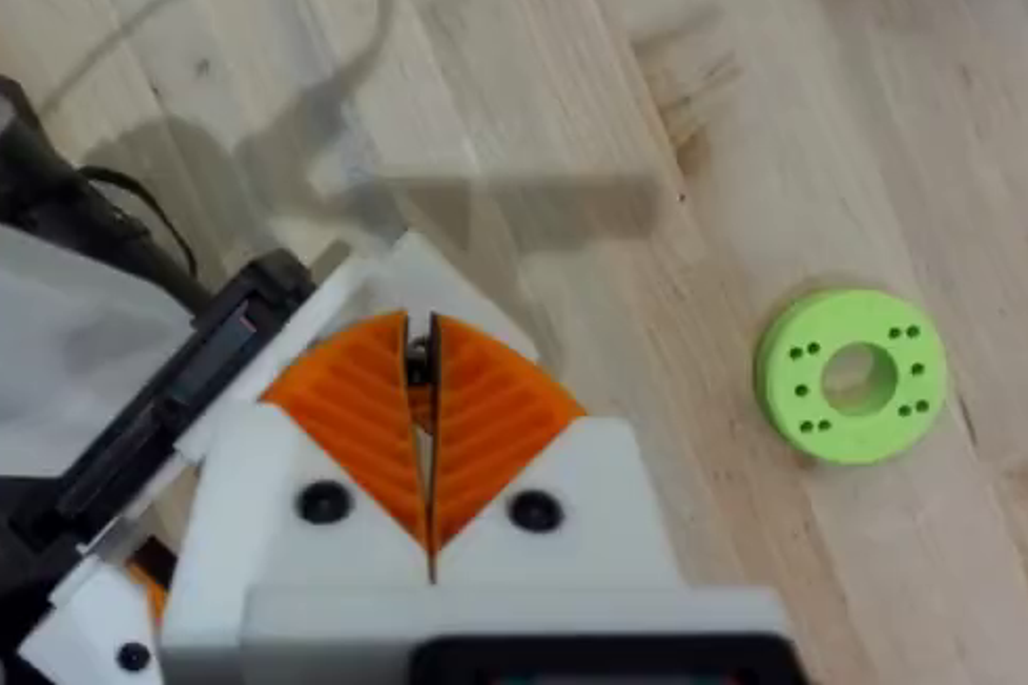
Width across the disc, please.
9.2 cm.
